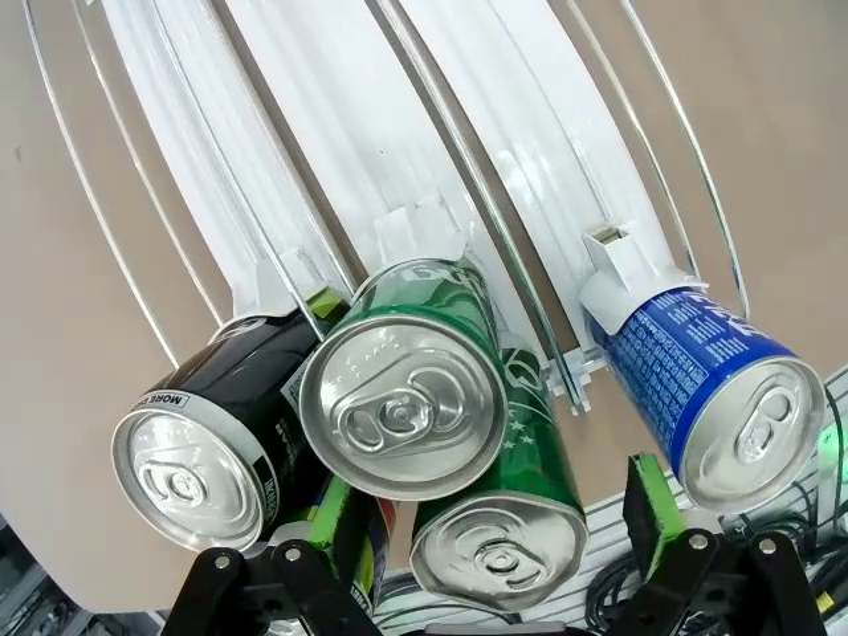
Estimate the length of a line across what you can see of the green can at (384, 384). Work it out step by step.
Actual span: about 4.8 cm
Edge pixels: (301, 397), (499, 368)
Apparent span = sqrt((499 - 301)^2 + (397 - 368)^2) = 200 px
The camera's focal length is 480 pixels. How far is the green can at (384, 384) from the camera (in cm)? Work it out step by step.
Depth = focal length * actual span / apparent span = 480 * 4.8 / 200 = 11.5 cm
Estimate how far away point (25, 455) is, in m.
0.328
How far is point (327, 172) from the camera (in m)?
0.224
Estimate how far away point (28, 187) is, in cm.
24.8
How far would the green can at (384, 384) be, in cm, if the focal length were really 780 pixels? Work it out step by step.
Depth = focal length * actual span / apparent span = 780 * 4.8 / 200 = 18.7 cm
